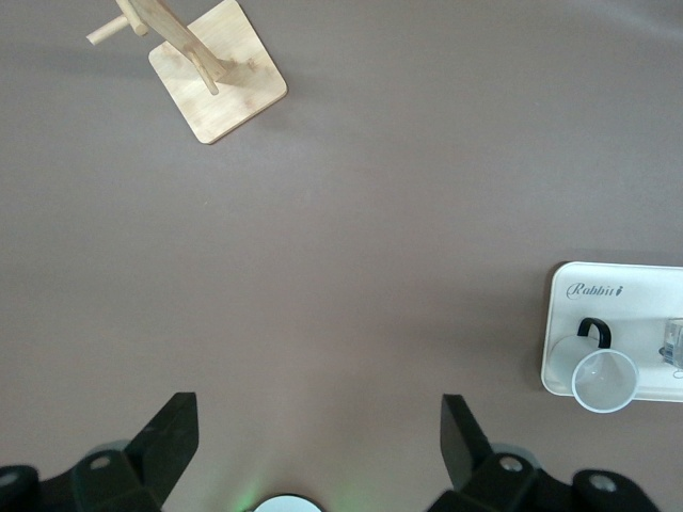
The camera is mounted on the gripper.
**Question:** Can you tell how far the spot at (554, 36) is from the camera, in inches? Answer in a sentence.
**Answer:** The camera is separated from the spot at (554, 36) by 23.8 inches.

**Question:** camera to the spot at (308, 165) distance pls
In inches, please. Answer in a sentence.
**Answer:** Along the camera's viewing axis, the spot at (308, 165) is 25.5 inches out.

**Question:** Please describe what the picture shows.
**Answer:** The picture shows a grey surface viewed from above, with a wooden stand with pegs at the top left, a white tray holding a white mug with a black handle and a clear object at the right, and black gripper fingers on either side of a partly visible white round object at the bottom.

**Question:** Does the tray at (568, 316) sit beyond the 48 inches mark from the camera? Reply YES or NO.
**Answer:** NO

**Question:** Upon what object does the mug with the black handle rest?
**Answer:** On the white tray.

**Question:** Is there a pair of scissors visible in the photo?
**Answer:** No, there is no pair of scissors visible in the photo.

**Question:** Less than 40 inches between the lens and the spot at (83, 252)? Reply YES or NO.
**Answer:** YES

